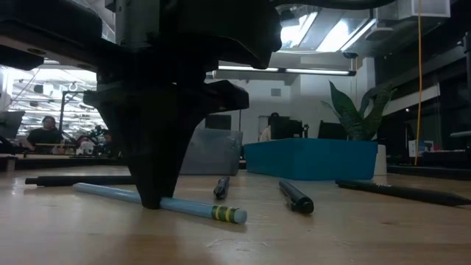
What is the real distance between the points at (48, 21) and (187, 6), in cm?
6.8
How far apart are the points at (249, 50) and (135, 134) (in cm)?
8.9
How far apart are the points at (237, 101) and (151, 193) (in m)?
0.101
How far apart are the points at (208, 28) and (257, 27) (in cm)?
2.5
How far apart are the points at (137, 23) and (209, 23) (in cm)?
5.0
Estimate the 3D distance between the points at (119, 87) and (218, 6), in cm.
6.8
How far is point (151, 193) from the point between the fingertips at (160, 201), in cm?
1.0
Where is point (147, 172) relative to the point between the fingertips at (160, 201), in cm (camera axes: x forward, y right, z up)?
-0.8, -0.6, 2.1
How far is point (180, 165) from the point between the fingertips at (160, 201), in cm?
2.7
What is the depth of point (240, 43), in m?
0.119
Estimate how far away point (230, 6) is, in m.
0.117
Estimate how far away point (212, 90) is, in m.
0.203
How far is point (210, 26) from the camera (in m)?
0.122
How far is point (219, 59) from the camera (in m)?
0.172
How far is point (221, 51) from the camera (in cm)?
15.2
